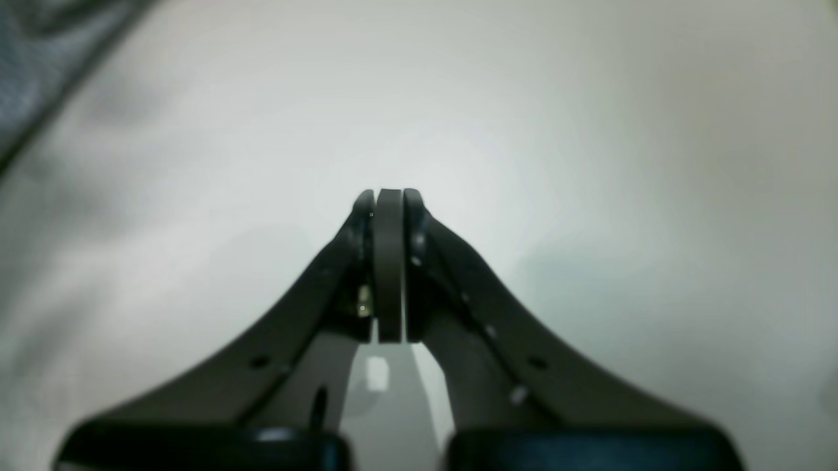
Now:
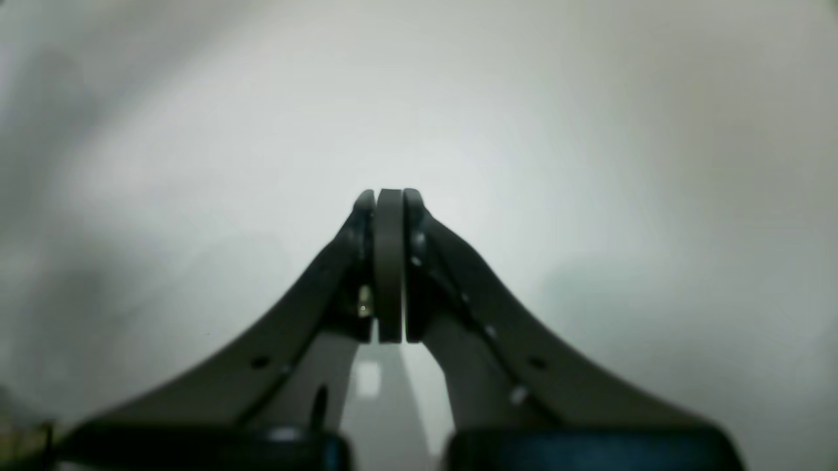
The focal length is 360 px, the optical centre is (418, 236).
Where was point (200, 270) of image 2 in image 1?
[148, 316]
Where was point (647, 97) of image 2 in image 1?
[656, 102]
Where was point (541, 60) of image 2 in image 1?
[534, 62]
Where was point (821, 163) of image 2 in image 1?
out of view
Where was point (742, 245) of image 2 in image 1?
[765, 270]
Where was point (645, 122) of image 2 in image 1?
[654, 131]
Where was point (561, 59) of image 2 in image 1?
[557, 59]
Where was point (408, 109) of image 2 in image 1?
[382, 124]
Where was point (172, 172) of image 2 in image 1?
[114, 204]
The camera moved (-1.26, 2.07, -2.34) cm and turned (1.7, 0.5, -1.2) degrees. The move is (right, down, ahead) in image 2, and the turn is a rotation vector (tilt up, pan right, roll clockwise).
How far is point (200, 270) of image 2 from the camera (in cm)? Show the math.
Match in image 1: (148, 316)
Lens distortion: small
With the camera's turn undone = (148, 316) rotated by (-1.7, -0.5, 1.2) degrees = (139, 322)
Shift in x = 139 - 200 = -61 px
Pixels from centre = 139 - 418 = -279 px
Depth = (focal length * move right - pixels from centre * move ahead) / shift = (360 * (-1.26) - (-279) * (-2.34)) / (-61) = (-453.6 - 652.86) / (-61) = -1106.46 / (-61) = 18.1 cm
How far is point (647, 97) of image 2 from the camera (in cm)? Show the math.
Match in image 1: (656, 102)
Lens distortion: small
With the camera's turn undone = (656, 102) rotated by (-1.7, -0.5, 1.2) degrees = (652, 120)
Shift in y = 120 - 97 = 23 px
Pixels from centre = 120 - 236 = -116 px
Depth = (focal length * move down - pixels from centre * move ahead) / shift = (360 * 2.07 - (-116) * (-2.34)) / 23 = (745.2 - 271.44) / 23 = 473.76 / 23 = 20.6 cm
